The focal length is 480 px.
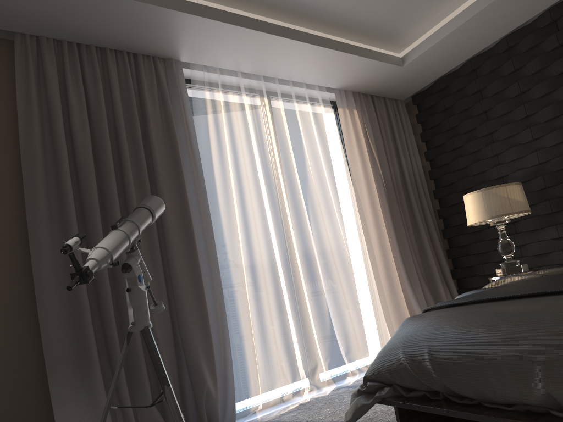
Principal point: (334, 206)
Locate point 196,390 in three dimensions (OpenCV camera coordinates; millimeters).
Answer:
(-780, 1042, 2725)

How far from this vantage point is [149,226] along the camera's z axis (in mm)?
2917

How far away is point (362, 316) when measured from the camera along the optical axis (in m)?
3.99

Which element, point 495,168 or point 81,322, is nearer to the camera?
point 81,322

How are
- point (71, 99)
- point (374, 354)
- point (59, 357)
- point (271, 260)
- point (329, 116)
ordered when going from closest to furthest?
1. point (59, 357)
2. point (71, 99)
3. point (271, 260)
4. point (374, 354)
5. point (329, 116)

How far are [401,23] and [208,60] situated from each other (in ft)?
5.05

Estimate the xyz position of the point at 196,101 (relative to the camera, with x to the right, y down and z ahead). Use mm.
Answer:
(-983, -743, 3446)

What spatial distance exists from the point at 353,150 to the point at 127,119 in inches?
77.2

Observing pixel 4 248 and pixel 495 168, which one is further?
pixel 495 168

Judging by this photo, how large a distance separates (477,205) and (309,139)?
1496 mm

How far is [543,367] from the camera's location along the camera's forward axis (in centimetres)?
144

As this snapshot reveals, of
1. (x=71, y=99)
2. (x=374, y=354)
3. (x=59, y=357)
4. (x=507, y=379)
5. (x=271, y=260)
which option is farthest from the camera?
(x=374, y=354)

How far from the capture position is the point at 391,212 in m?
4.48

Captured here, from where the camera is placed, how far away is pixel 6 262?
2531 mm

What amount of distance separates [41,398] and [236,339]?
44.2 inches

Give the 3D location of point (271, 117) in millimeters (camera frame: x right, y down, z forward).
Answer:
(-509, -717, 3926)

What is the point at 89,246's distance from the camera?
2.71m

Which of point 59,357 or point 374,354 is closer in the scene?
point 59,357

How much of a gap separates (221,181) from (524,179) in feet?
7.87

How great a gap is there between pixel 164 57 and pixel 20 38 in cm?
85

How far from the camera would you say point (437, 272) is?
14.6 feet

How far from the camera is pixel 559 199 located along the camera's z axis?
3.70m

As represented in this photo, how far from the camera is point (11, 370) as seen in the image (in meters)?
2.44
